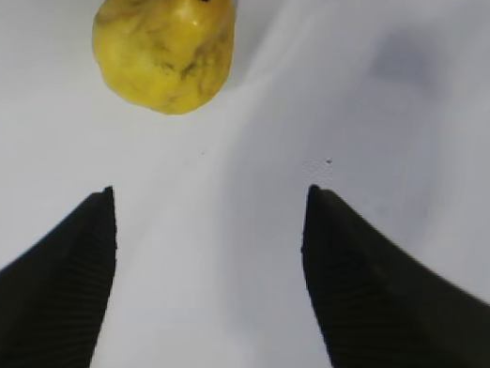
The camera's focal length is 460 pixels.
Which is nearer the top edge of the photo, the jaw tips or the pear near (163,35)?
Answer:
The pear near (163,35) is nearer the top of the photo than the jaw tips.
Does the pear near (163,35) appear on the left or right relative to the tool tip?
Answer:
Easy: left.
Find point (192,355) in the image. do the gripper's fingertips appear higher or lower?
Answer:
The gripper's fingertips are higher in the image.
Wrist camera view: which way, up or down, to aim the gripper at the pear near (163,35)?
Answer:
It has to go up to point at the pear near (163,35).
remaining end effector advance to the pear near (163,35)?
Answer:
The pear near (163,35) is 8.0 cm ahead.
